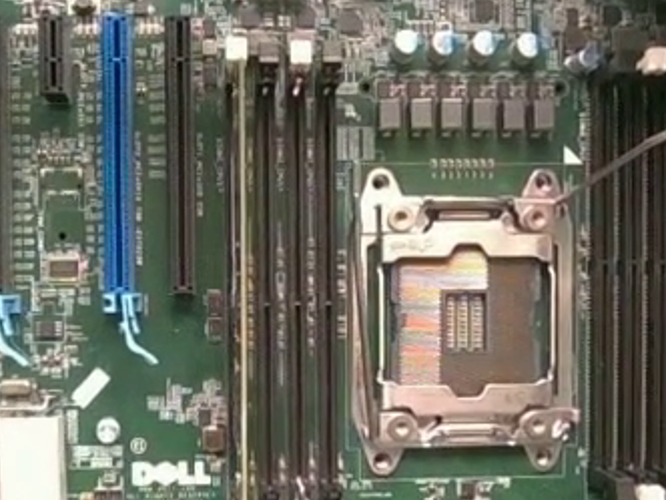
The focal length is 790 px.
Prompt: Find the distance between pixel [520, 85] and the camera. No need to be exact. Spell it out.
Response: Twenty-nine centimetres.

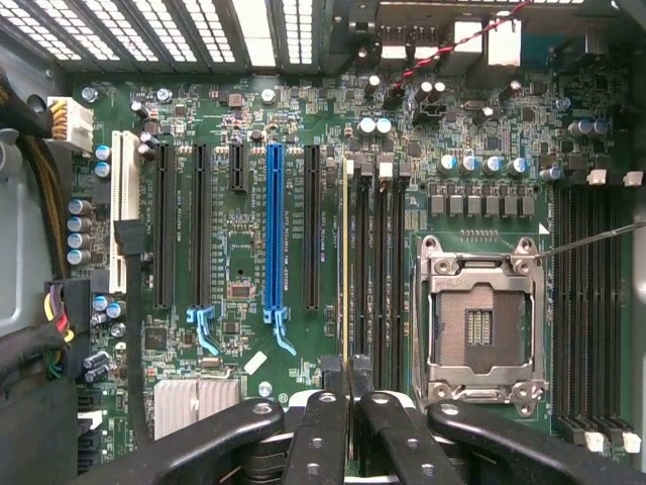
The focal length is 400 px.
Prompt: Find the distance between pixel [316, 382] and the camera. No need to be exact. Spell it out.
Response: Twenty-two centimetres.

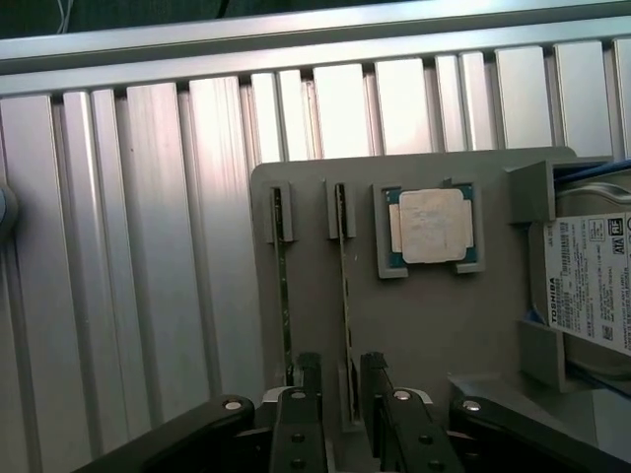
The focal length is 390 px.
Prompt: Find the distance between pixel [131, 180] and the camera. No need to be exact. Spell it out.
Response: Twenty-five centimetres.

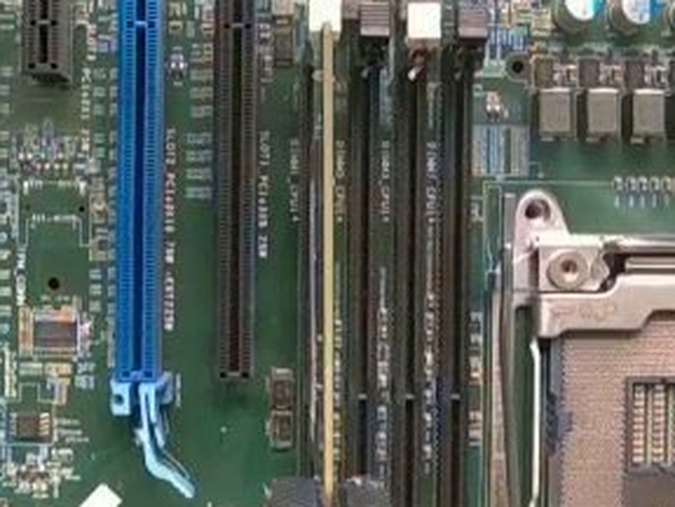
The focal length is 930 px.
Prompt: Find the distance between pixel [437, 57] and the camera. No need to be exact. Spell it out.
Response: Twenty centimetres.

